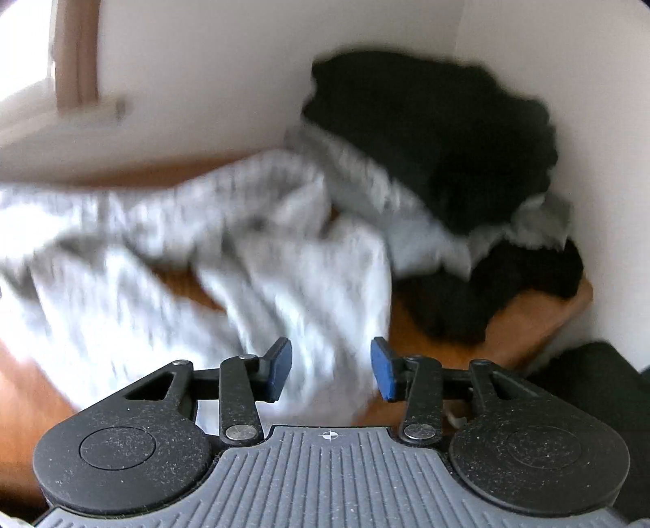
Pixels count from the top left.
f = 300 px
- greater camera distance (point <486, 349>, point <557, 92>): point <557, 92>
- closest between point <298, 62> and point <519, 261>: point <519, 261>
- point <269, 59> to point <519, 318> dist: 442 mm
